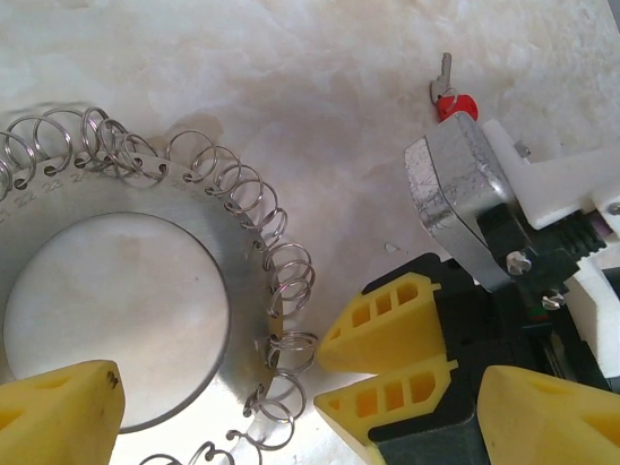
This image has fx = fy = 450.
The TCP must translate sideways to align with the key located at (x=453, y=102), by 10.8 centimetres right.
Seen from the hand camera, aiming at the key located at (x=453, y=102) calls for a shift up.
